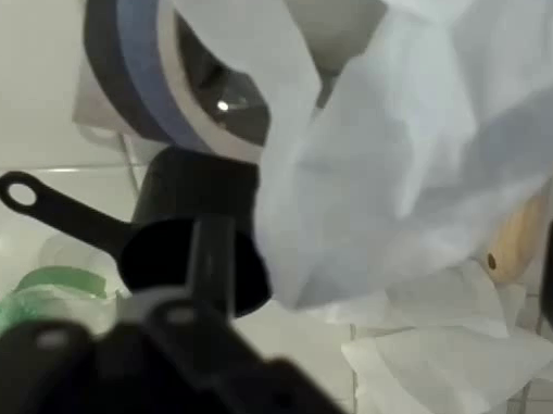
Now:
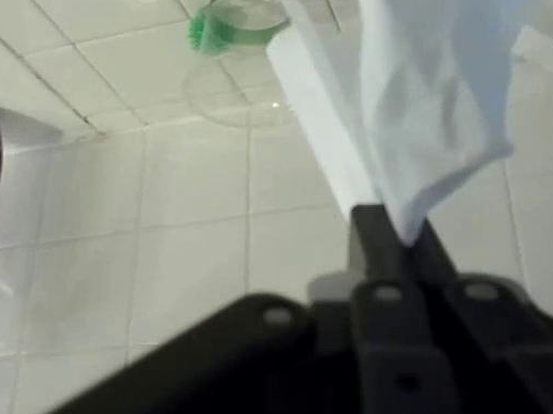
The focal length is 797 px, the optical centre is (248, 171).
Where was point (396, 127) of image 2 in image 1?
out of view
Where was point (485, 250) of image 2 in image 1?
out of view
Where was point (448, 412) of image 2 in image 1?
on the gripper
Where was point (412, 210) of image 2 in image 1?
moved
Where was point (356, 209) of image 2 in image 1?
moved
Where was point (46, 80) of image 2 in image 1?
out of view
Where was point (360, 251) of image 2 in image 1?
on the gripper
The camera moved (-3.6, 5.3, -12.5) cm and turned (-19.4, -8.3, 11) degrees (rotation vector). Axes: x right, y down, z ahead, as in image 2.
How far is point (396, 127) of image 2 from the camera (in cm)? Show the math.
In image 1: out of view, so can't triangulate
Depth by eye ~ 15.6 cm
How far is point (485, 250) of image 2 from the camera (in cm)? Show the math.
In image 1: out of view, so can't triangulate
Depth by eye ~ 62.7 cm
